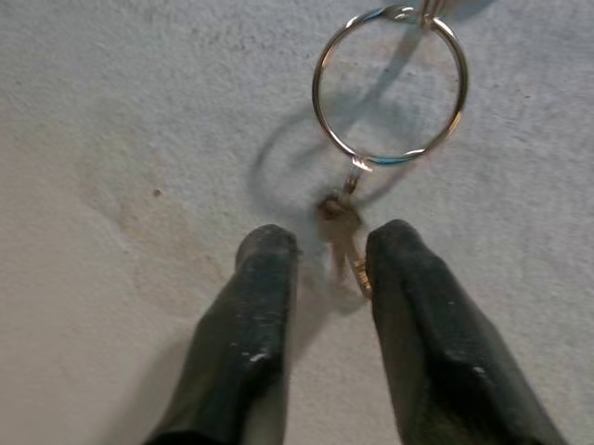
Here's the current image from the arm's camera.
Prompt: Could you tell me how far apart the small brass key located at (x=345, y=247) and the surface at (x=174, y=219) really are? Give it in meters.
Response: Close to 0.071 metres.

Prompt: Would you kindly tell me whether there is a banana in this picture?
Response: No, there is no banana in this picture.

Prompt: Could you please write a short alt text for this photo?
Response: A robot gripper reaches down towards an item hanging from a metal ring.

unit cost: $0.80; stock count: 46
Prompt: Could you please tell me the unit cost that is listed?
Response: The listed unit cost is $0.80.

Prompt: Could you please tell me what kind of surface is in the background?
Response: A plain, pale grey surface

